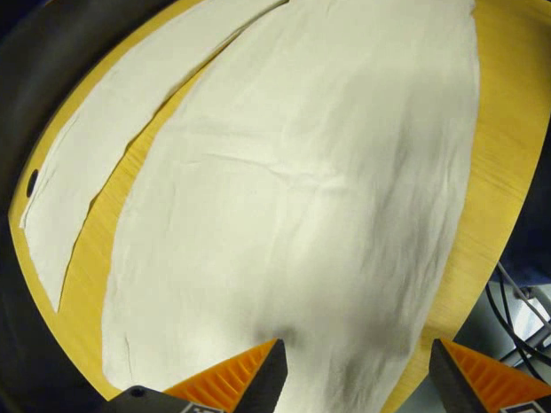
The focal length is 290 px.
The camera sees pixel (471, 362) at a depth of 8.5 cm.
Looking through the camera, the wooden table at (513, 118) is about 13.0 cm away.
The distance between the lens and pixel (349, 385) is 12.7 cm.
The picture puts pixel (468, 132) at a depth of 14.0 cm.
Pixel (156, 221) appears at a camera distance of 20.2 cm.
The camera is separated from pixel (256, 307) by 15.9 cm.
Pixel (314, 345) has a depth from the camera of 14.1 cm.
